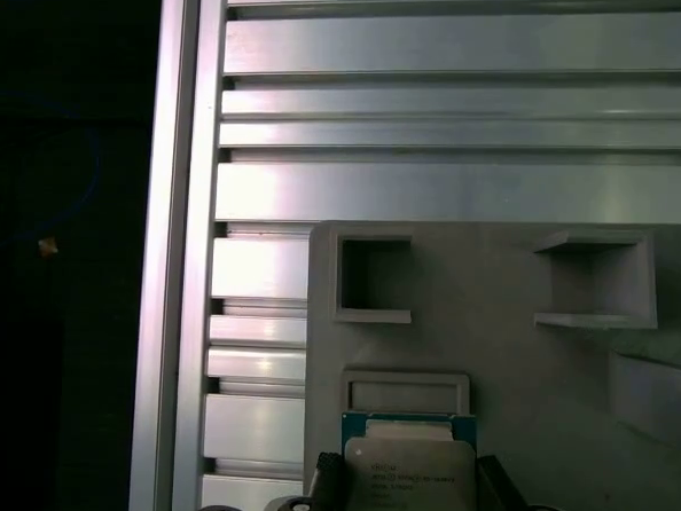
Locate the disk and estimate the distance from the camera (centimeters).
disk not found
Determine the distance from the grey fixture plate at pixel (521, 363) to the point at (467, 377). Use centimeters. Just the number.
2.8
